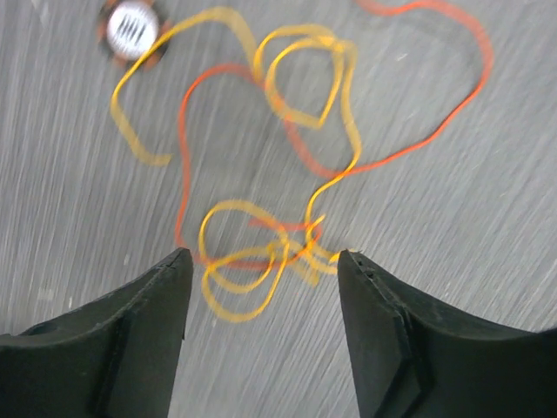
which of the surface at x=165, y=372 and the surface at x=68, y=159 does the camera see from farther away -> surface at x=68, y=159
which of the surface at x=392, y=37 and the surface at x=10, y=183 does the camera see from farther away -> surface at x=10, y=183
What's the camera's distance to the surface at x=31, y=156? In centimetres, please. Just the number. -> 23.2
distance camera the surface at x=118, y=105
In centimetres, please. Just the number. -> 22.0
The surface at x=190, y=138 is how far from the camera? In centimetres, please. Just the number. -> 22.4
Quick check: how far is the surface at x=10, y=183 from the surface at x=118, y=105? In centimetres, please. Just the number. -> 9.0
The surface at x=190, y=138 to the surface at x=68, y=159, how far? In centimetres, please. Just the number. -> 7.9
